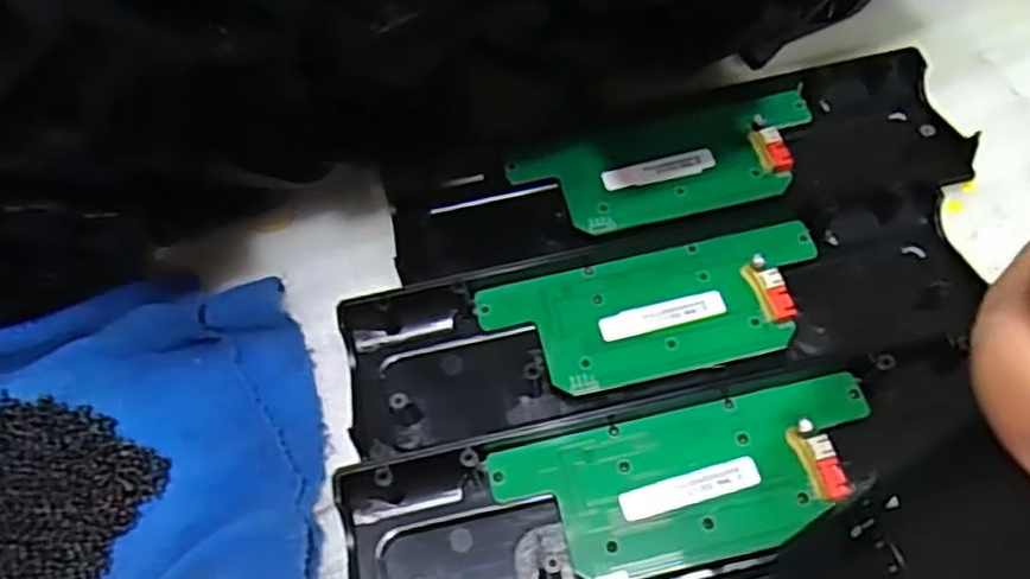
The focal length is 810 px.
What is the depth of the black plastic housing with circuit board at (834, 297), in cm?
32.1
